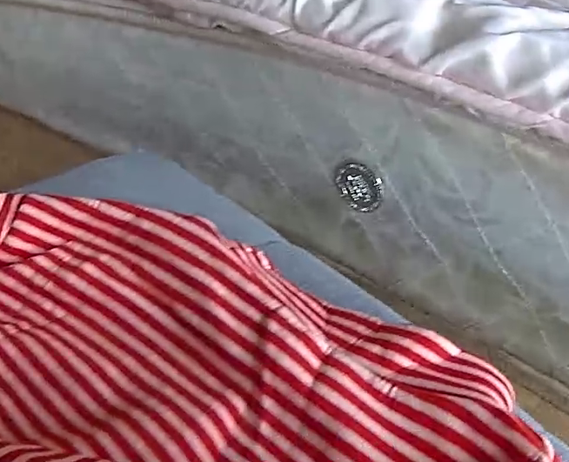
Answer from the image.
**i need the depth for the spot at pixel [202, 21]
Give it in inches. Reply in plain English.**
Its depth is about 20.4 inches.

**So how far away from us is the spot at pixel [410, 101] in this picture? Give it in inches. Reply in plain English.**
It's about 17.4 inches away.

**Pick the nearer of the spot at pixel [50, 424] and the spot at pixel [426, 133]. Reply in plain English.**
The spot at pixel [50, 424], it seems.

